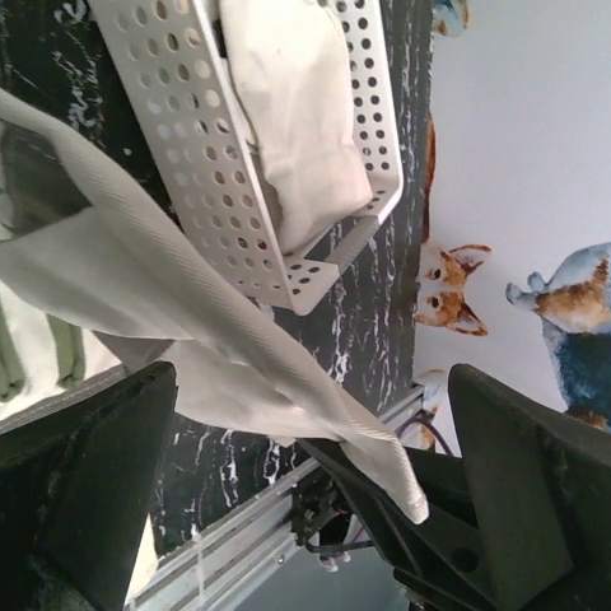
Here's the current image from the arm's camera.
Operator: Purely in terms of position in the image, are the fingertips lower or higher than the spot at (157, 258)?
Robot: In the image, the fingertips appear lower than the spot at (157, 258).
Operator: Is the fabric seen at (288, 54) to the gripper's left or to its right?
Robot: I'm going with left.
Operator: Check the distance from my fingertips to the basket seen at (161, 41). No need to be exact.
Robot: 21 cm from the fingertips.
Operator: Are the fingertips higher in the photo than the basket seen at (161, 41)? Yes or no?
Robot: No.
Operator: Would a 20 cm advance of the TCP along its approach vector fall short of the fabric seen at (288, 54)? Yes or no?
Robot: Yes
